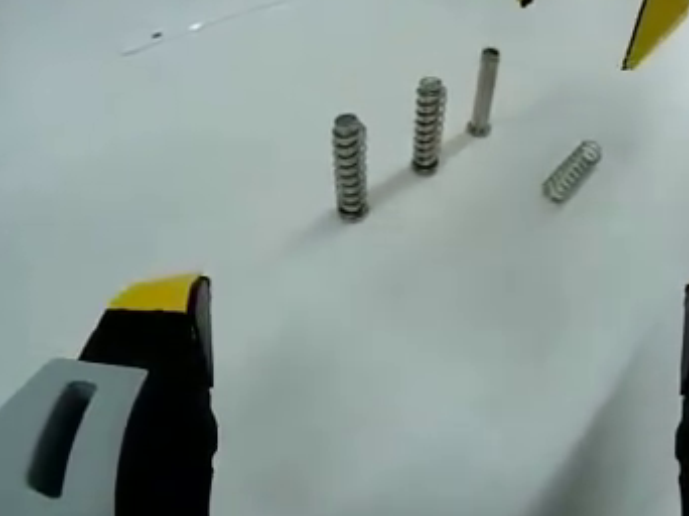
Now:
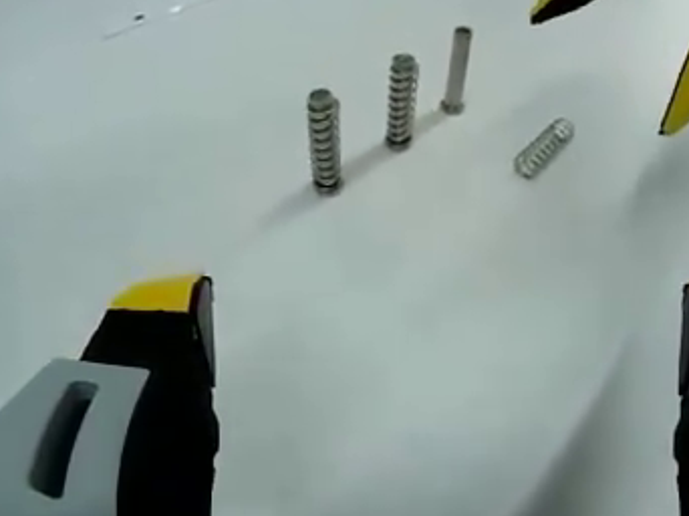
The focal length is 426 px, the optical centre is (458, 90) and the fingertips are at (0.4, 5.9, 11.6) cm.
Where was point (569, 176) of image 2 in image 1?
[597, 199]
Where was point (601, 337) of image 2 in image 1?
[615, 353]
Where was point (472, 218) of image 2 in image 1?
[501, 246]
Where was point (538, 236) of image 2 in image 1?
[567, 263]
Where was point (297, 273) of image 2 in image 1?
[320, 301]
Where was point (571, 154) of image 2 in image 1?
[598, 177]
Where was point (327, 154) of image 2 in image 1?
[352, 180]
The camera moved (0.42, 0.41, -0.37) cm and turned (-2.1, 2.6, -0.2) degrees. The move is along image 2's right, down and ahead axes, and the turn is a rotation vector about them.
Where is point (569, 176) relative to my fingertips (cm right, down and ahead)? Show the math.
In image 1: (597, 199)
Lens distortion: small
With the camera's turn undone = (597, 199) rotated by (2.1, -2.6, 0.2) degrees = (574, 182)
Disparity in y = 182 - 176 = 6 px, too small to triangulate
Depth by eye ~ 24.7 cm
Right of the camera ~ 6.7 cm
Down from the camera ~ 5.2 cm
From the fingertips = (right, down, depth) - fingertips = (6.7, 5.2, 24.7) - (0.4, 5.9, 11.6) = (6.3, -0.7, 13.1) cm
Between the fingers? no
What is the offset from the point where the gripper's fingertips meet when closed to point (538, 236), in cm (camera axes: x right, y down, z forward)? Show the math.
In image 1: (567, 263)
Lens distortion: too large to triangulate
Depth by eye ~ 20.6 cm
Right of the camera ~ 4.1 cm
Down from the camera ~ 7.5 cm
From the fingertips = (right, down, depth) - fingertips = (4.1, 7.5, 20.6) - (0.4, 5.9, 11.6) = (3.7, 1.6, 9.0) cm
Between the fingers? no
